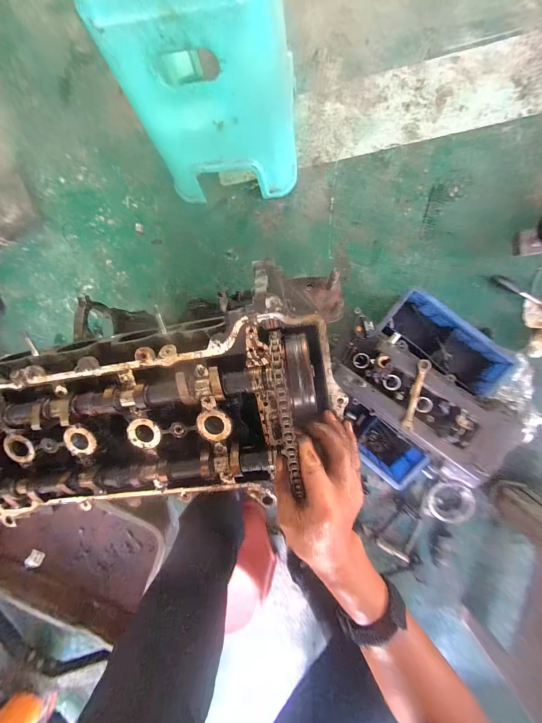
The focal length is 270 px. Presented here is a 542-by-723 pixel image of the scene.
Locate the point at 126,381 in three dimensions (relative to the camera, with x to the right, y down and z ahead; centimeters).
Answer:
(-16.5, 2.3, 30.5)

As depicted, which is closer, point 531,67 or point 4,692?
point 531,67

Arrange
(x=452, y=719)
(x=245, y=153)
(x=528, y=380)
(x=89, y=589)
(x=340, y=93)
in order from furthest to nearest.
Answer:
(x=89, y=589), (x=340, y=93), (x=528, y=380), (x=245, y=153), (x=452, y=719)

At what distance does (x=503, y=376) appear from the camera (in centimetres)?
68.6

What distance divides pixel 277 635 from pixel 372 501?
0.554 metres

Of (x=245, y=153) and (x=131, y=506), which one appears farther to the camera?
(x=131, y=506)

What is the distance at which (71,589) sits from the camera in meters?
0.918

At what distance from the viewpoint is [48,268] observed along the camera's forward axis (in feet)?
2.947

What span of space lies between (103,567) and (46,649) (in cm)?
31.4

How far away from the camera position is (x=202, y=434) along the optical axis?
12.26 inches

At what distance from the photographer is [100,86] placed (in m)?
0.806

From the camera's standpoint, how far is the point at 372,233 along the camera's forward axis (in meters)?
0.842

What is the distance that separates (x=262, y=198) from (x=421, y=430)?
30.16 inches

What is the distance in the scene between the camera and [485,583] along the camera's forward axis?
2.621ft

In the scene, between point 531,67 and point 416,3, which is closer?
point 531,67

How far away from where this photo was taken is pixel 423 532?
0.795 m

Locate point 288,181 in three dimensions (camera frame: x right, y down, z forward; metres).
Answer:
(0.051, -0.516, 0.768)

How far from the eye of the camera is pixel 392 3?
773 mm

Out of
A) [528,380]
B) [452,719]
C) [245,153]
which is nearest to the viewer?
[452,719]

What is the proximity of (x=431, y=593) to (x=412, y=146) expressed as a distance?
129.8 cm

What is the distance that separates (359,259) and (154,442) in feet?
2.736

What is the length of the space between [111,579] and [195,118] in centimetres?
136.0

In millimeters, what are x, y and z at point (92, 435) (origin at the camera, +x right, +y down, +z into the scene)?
(-224, 93, 336)
